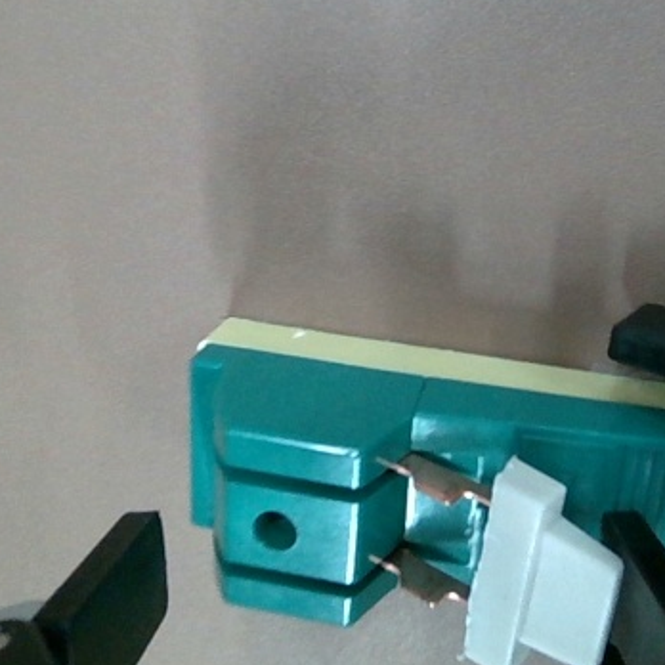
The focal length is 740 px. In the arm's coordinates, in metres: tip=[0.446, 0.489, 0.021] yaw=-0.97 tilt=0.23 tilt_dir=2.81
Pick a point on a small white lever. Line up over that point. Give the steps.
Small white lever: pixel (543, 595)
Spot straight below the gripper: (383, 520)
Offset right in the picture ≈ 0.035 m
Offset up in the picture ≈ 0.006 m (measured parallel to the ground, though from here the point appears below the landing spot)
Picture right, in the arm's axes = (cos(yaw), sin(yaw)) = (cos(-0.97), sin(-0.97)) = (0.565, -0.825)
Picture up, in the arm's axes = (-sin(yaw), cos(yaw)) = (0.825, 0.565)
Move = offset right · picture right + offset up · picture up = 0.035 · (0.565, -0.825) + 0.006 · (0.825, 0.565) = (0.025, -0.025) m
Goal = tip + move = (0.446, 0.489) + (0.025, -0.025) = (0.471, 0.464) m
Length of the move = √(0.025² + (-0.025)²) = 0.035 m
Lined up already (within 0.02 m)? 0.035 ≥ 0.02, so no
